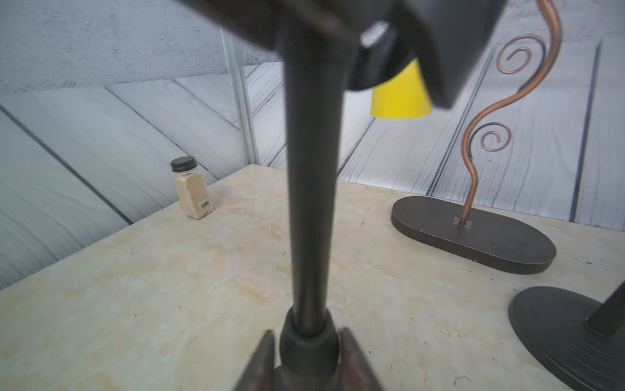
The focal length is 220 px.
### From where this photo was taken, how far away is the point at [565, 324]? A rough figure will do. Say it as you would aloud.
Nine inches.

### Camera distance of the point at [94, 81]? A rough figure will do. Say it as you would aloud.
Fourteen inches.

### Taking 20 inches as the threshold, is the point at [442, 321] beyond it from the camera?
Nope.

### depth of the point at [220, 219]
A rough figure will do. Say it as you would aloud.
Seventeen inches.

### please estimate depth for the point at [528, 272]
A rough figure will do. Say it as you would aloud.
Eleven inches.

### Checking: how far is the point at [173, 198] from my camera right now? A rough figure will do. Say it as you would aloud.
Twenty inches.

